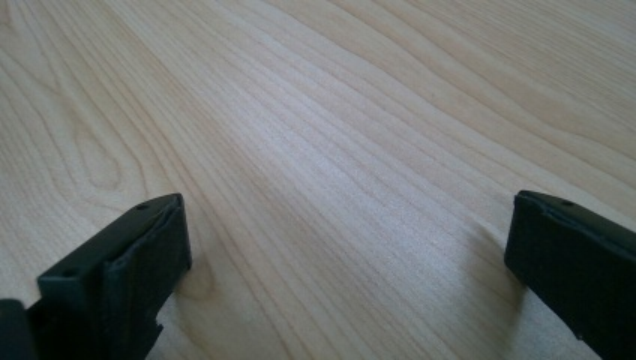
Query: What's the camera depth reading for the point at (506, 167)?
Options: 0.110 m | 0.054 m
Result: 0.110 m
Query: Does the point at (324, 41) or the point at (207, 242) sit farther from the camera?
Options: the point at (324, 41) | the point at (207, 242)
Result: the point at (324, 41)
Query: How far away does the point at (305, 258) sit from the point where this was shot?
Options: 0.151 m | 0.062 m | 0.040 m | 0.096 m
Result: 0.096 m
